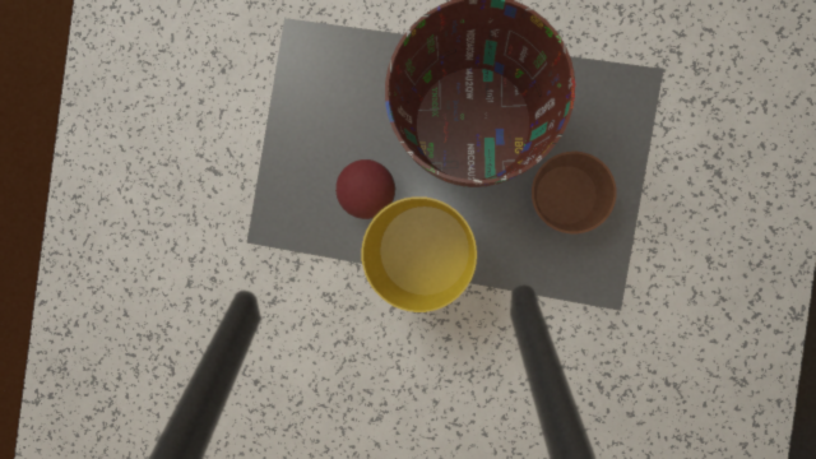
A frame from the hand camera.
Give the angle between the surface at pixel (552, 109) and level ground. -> About 85 deg.
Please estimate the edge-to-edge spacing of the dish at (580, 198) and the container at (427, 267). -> About 6.3cm.
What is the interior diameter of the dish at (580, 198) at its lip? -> About 7.0cm.
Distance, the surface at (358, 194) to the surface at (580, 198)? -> About 21.2cm.
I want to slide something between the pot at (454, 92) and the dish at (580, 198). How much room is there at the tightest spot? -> About 1.3cm.
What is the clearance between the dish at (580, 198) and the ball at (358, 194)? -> About 12.5cm.
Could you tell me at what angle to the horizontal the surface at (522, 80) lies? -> About 78 deg.
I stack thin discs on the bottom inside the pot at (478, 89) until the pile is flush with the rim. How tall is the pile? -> About 11.6cm.
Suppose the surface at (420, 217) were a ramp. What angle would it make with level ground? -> About 0 deg.
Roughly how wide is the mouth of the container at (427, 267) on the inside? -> About 9.2cm.
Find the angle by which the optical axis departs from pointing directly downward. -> About 5 deg.
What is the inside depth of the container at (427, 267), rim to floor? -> About 7.9cm.
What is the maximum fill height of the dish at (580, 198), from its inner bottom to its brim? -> About 2.9cm.
